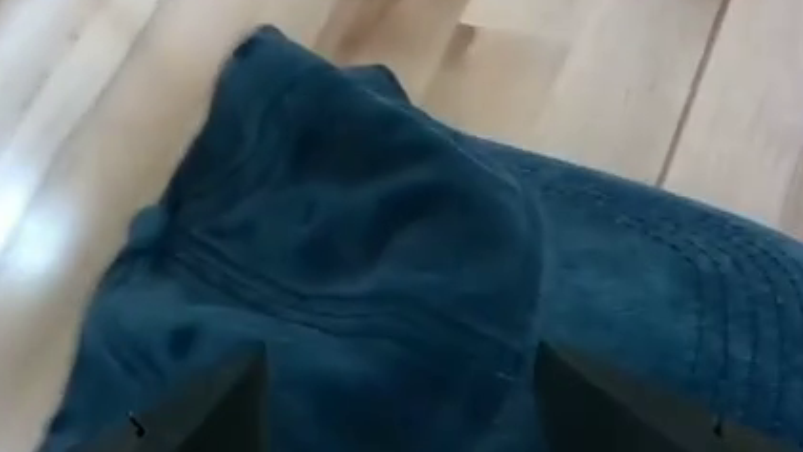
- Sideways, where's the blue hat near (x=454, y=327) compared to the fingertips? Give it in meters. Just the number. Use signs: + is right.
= 0.014
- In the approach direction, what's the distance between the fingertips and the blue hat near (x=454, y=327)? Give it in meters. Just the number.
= 0.027
